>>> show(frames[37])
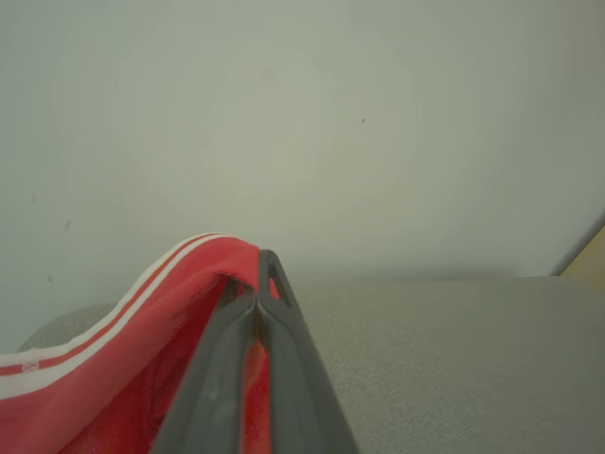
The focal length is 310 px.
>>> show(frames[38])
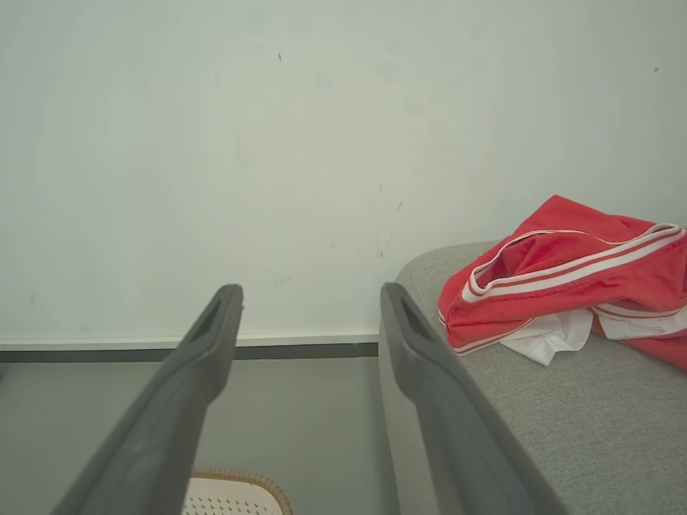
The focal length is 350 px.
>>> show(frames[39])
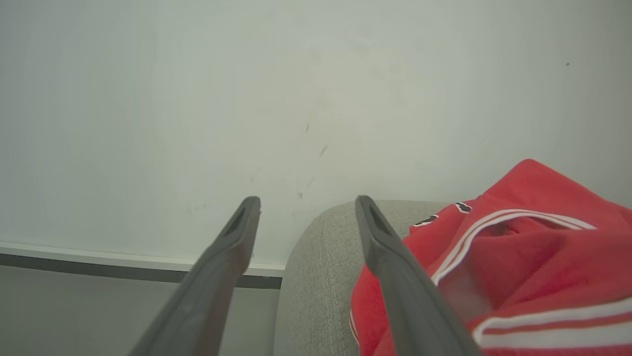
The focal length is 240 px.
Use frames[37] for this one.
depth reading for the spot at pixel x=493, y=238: 63.1 centimetres
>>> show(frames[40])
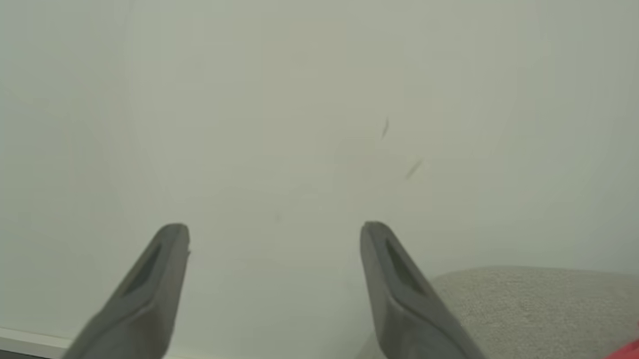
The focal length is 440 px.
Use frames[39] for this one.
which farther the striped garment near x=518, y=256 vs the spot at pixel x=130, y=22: The spot at pixel x=130, y=22
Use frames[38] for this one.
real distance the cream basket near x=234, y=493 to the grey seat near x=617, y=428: 41.1 centimetres
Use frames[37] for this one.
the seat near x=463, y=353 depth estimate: 35.7 centimetres
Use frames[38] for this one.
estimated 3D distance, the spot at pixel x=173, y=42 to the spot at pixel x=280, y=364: 61.2 centimetres
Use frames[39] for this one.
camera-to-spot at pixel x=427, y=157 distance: 41.7 centimetres
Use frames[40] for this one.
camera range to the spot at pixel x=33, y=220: 42.9 centimetres
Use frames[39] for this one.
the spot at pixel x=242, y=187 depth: 42.5 centimetres
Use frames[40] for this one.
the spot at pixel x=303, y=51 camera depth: 37.6 centimetres
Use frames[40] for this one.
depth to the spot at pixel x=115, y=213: 42.4 centimetres
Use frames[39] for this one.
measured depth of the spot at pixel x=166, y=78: 34.0 centimetres
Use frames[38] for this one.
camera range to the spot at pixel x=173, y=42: 50.5 centimetres
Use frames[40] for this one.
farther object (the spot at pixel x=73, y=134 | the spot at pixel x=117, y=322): The spot at pixel x=73, y=134
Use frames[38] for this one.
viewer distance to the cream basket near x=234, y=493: 40.0 centimetres
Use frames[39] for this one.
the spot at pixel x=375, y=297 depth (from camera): 13.6 centimetres
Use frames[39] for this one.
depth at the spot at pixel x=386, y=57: 34.2 centimetres
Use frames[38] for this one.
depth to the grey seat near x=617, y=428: 21.9 centimetres
